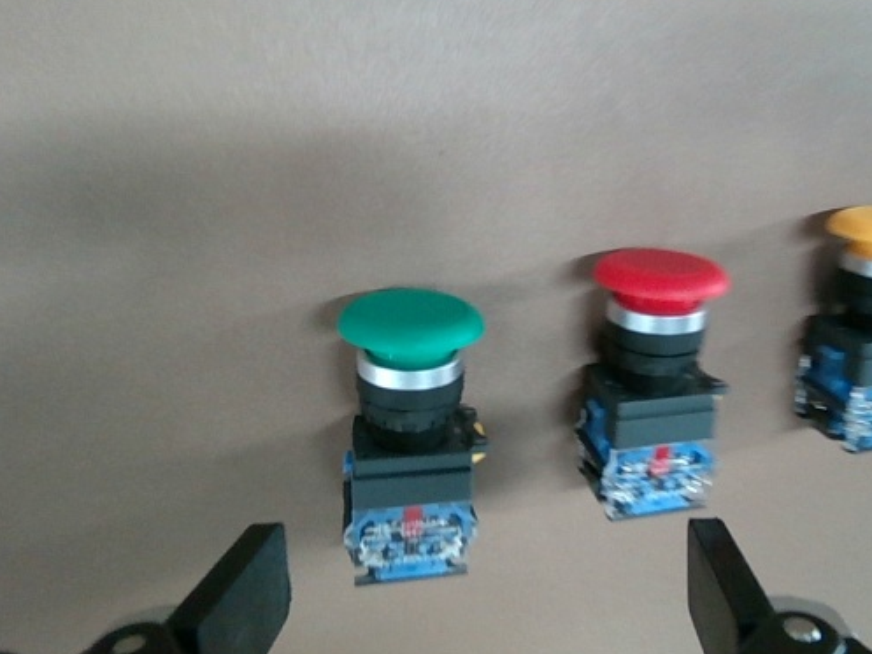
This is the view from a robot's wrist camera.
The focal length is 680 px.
Prompt: Which side of the frame should the arm head for if it wants to avoid the red-capped button at (x=651, y=281): right or left?
Response: left

Prompt: Making a two-panel strip of the red-capped button at (x=651, y=281) and the green-capped button at (x=409, y=327) arranged as they are in the photo, which panel goes on the left, the green-capped button at (x=409, y=327) or the red-capped button at (x=651, y=281)?
Response: the green-capped button

